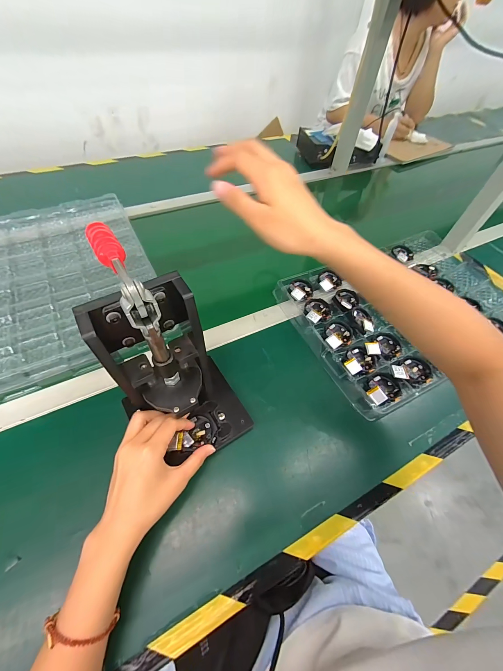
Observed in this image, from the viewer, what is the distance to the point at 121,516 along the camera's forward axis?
241mm

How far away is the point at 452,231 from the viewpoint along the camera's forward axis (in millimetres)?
605

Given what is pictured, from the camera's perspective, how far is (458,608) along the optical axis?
0.809m

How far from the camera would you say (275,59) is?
5.001ft

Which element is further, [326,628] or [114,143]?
[114,143]

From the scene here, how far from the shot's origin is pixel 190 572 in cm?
28.2

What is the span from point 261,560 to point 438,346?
300mm

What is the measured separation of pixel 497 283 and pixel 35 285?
93.5 cm

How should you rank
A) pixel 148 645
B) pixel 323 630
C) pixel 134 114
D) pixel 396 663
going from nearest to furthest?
pixel 396 663, pixel 148 645, pixel 323 630, pixel 134 114

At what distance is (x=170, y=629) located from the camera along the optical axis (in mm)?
257

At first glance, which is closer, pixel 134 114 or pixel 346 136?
pixel 346 136

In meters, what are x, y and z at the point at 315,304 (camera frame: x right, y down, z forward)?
(0.124, -0.059, 0.505)

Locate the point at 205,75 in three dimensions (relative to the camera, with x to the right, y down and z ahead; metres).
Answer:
(-0.267, -1.488, 1.503)

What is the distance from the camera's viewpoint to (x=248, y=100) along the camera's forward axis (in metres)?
1.632

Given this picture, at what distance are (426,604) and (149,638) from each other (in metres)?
1.037

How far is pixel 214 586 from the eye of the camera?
0.276 metres

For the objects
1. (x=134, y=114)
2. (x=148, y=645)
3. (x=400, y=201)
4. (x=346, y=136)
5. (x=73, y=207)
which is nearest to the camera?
(x=148, y=645)

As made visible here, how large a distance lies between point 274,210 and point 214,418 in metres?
0.257

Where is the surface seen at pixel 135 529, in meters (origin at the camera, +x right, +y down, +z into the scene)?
(-0.108, 0.182, 0.245)

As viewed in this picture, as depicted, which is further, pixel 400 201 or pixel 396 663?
pixel 400 201

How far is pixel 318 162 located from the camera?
840mm

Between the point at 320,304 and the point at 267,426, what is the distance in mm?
255
